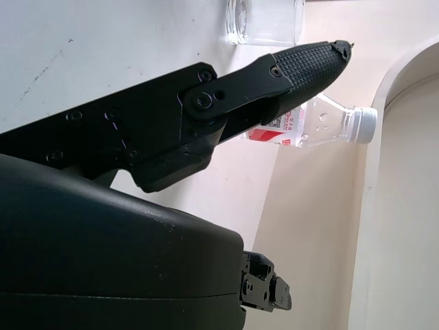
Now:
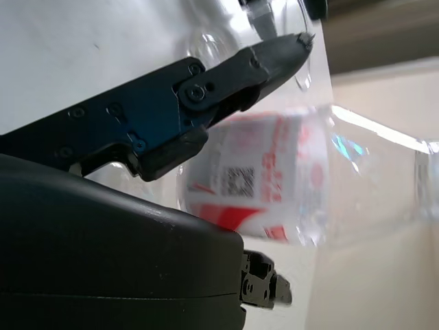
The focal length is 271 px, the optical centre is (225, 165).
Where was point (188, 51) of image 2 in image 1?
[231, 7]
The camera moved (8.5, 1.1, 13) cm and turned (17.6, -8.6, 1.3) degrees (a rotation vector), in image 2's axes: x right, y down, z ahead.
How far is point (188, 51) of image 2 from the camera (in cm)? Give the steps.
Match in image 1: (231, 7)
Lens distortion: small
Without the rotation = (231, 7) rotated by (-17.6, 8.6, -1.3) degrees = (267, 103)
Shift in x = 267 - 188 = 79 px
Pixels from centre = 267 - 225 = 42 px
Depth = (focal length * move right - pixels from centre * move ahead) / shift = (271 * 8.5 - 42 * 13) / 79 = (2303.5 - 546) / 79 = 1757.5 / 79 = 22.2 cm
